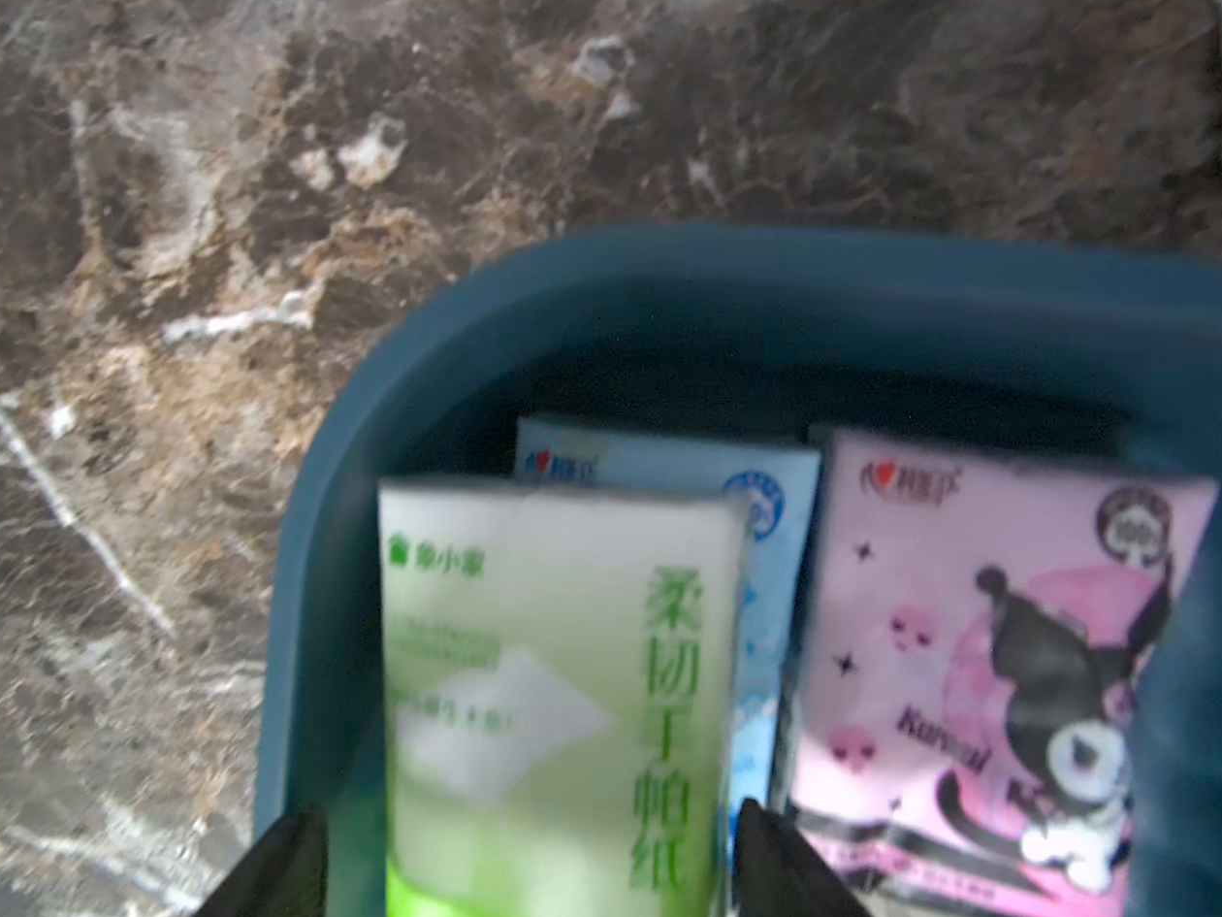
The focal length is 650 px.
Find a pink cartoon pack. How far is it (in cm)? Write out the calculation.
Position in the image: (999, 576)
Edges: (927, 902), (1025, 461)
Size in pixels = sqrt((1025 - 927)^2 + (902 - 461)^2) = 452 px
True size: about 6.4 cm
Depth = focal length * true size / size in pixels = 650 * 6.4 / 452 = 9.2 cm
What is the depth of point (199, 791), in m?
0.180
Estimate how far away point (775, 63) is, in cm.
13.1
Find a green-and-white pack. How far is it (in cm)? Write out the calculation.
Position in the image: (560, 601)
Edges: (387, 747), (723, 769)
Size in pixels = sqrt((723 - 387)^2 + (769 - 747)^2) = 337 px
True size: about 4.7 cm
Depth = focal length * true size / size in pixels = 650 * 4.7 / 337 = 9.1 cm
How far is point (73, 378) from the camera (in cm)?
17.7
